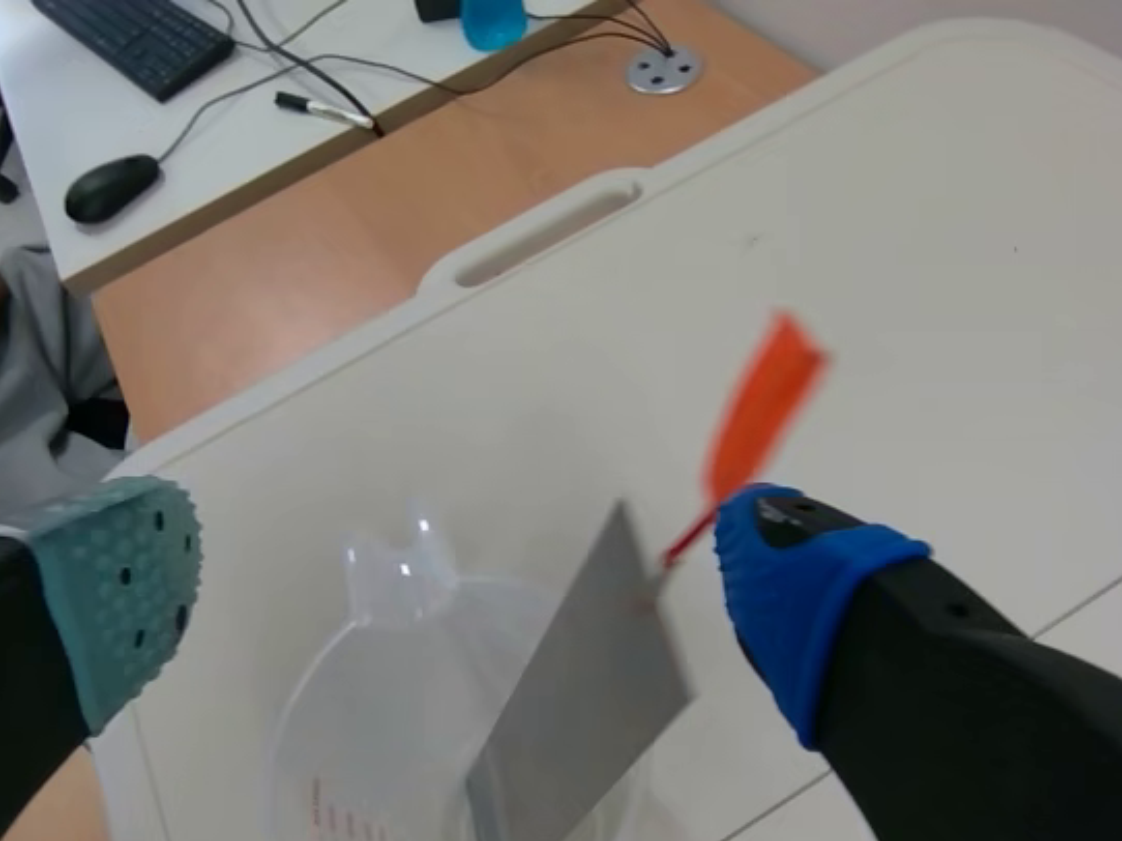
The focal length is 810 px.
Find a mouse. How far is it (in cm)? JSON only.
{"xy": [104, 191], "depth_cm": 82.2}
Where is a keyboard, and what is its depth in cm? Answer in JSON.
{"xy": [160, 46], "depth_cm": 96.1}
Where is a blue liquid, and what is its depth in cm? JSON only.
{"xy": [487, 36], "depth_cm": 85.1}
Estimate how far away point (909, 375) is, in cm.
32.7
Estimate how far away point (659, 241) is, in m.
0.384
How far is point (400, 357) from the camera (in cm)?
37.6
